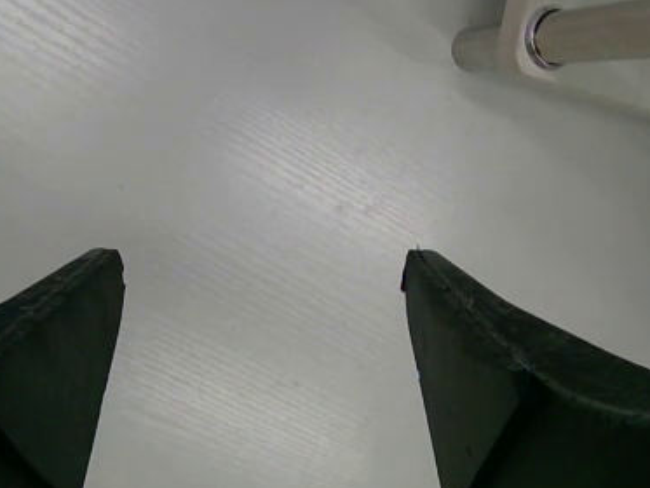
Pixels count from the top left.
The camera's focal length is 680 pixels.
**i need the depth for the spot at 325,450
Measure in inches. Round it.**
~16 inches

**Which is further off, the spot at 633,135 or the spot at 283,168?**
The spot at 633,135

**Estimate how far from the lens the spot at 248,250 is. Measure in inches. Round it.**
~14 inches

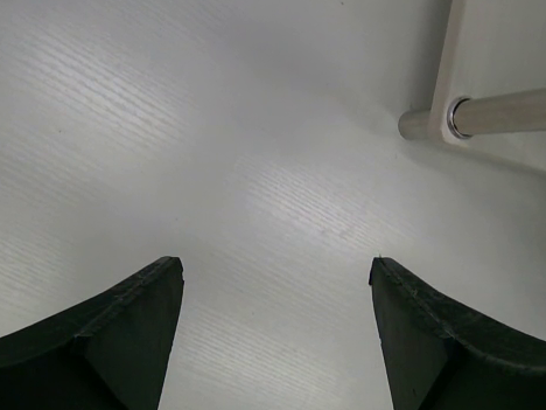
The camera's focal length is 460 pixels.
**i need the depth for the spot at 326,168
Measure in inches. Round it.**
~14 inches

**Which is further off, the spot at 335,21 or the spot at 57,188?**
The spot at 335,21

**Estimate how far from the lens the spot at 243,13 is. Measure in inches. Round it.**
~13 inches

